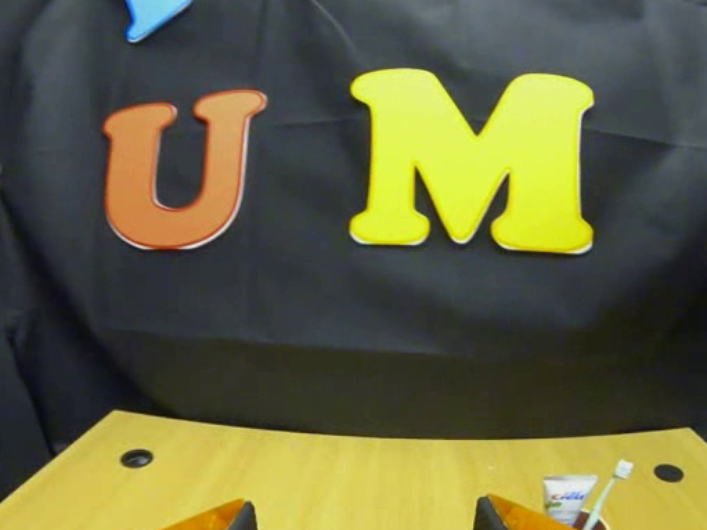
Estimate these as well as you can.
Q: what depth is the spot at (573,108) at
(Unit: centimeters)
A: 30.5 cm, roughly.
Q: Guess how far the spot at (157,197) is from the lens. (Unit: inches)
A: The camera is 13.5 in from the spot at (157,197).
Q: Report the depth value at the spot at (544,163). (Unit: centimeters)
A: Depth: 31.5 cm.
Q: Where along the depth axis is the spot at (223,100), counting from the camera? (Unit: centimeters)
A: Roughly 32.1 cm.
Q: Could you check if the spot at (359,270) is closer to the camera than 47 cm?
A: yes
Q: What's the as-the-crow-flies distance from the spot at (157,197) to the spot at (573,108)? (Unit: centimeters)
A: My estimate is 34.7 cm.
